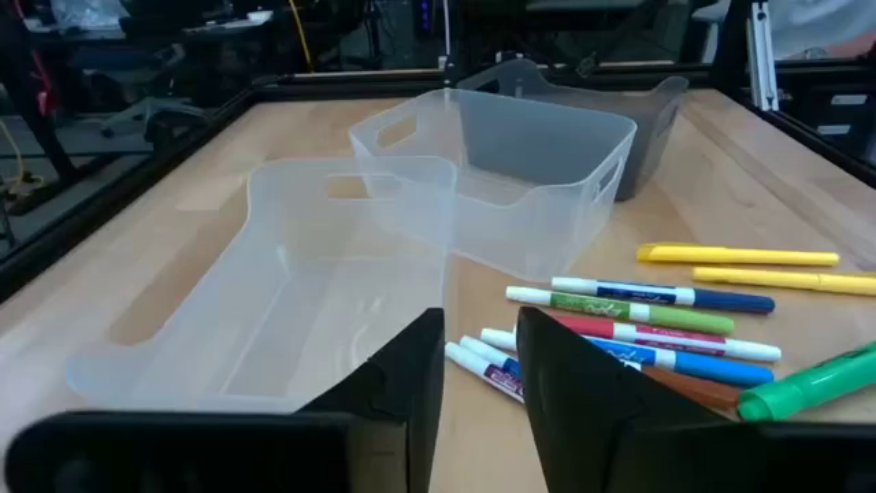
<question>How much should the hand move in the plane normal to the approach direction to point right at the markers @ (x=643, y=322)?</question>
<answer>right by 11.7 centimeters and down by 8.3 centimeters</answer>
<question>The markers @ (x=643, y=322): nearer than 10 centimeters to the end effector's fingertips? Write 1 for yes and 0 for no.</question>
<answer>0</answer>
